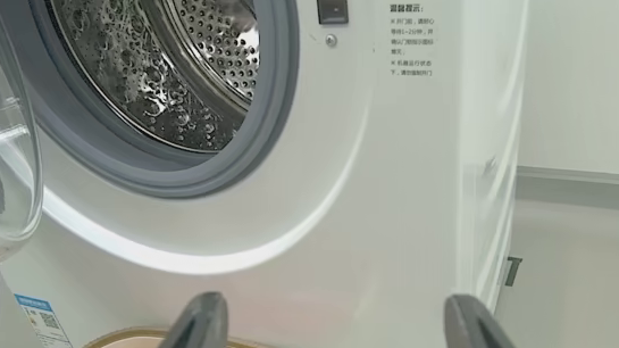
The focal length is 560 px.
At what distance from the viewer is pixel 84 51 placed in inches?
24.37

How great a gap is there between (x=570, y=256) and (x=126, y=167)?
71.4cm

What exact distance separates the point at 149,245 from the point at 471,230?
1.067ft

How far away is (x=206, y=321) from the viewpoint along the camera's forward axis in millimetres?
93

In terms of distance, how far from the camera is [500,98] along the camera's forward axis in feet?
1.82

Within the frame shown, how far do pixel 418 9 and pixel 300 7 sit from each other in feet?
0.30

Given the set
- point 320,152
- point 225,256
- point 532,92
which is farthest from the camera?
point 532,92

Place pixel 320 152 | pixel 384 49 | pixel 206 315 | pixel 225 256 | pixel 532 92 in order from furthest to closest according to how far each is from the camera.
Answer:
pixel 532 92, pixel 225 256, pixel 320 152, pixel 384 49, pixel 206 315

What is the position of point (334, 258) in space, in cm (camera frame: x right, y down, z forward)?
(2.1, 7.3, 48.1)

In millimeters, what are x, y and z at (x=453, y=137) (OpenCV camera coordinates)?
(100, -25, 404)

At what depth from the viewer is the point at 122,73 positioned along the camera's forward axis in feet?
2.12

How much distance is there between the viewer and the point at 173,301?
0.58 meters

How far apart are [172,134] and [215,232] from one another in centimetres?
13.0

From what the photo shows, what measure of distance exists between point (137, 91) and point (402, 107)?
1.137 feet

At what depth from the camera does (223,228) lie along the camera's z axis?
1.767ft

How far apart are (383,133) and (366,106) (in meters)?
0.02

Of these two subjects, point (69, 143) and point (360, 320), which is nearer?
point (360, 320)

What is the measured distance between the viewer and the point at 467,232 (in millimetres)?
452

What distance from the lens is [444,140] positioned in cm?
40.7

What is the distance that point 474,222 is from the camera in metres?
0.46

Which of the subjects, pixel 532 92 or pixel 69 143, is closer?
pixel 69 143

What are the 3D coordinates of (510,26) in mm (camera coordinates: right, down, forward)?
(192, -137, 573)

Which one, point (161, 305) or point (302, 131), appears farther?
point (161, 305)
